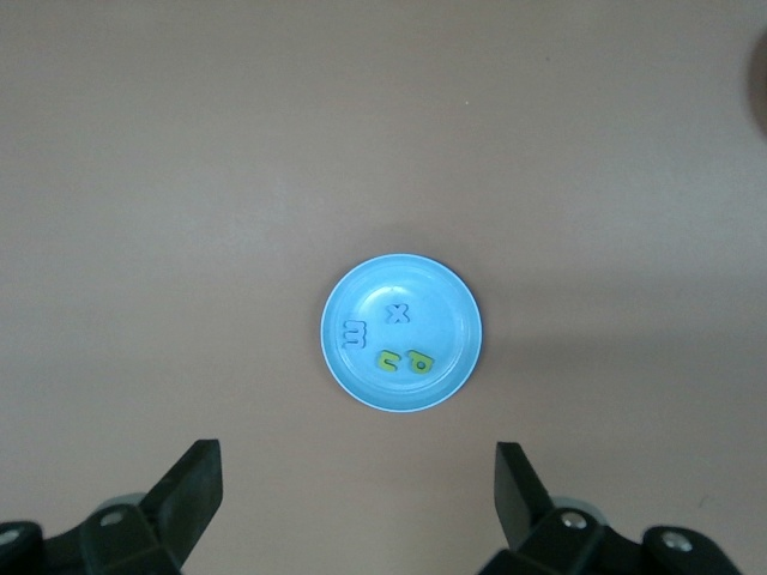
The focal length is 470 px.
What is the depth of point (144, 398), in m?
0.624
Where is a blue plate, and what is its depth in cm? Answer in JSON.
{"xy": [400, 332], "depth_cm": 59.7}
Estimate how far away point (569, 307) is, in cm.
59.0
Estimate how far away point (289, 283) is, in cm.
60.2
